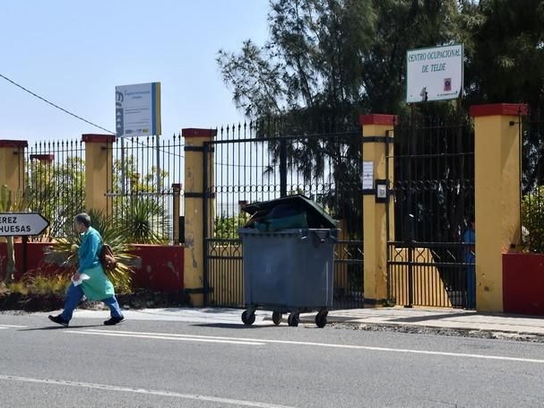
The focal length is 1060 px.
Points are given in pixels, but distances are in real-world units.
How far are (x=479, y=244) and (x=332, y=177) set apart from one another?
277 inches

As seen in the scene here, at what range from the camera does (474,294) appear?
15047mm

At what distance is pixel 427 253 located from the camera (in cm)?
1666

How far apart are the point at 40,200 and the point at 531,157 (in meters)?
10.8

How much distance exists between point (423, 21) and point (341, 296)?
1072 centimetres

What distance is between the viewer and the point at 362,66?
25453mm

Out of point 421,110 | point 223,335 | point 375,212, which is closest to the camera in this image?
point 223,335

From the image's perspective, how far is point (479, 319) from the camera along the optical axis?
1367 centimetres

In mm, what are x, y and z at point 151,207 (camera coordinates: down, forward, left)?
(66, 19410, 2207)

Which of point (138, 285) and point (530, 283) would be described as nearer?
point (530, 283)

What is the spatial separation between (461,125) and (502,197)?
1122 millimetres

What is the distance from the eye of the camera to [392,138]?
15.8m

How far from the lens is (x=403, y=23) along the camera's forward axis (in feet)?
84.4

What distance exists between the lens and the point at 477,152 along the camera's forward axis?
48.1 ft

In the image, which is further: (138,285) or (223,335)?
(138,285)

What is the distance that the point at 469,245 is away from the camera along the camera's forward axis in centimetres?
1480

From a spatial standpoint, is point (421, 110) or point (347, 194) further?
point (421, 110)

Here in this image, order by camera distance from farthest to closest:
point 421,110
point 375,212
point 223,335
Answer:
point 421,110 > point 375,212 > point 223,335

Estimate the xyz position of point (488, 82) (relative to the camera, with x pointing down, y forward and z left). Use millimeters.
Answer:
(-2994, 26057, -5327)

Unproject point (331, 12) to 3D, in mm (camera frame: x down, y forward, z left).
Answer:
(-4641, 25615, -1431)

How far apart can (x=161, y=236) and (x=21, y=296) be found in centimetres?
356

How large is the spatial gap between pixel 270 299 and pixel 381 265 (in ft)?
8.40

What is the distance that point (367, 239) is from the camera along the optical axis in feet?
51.5
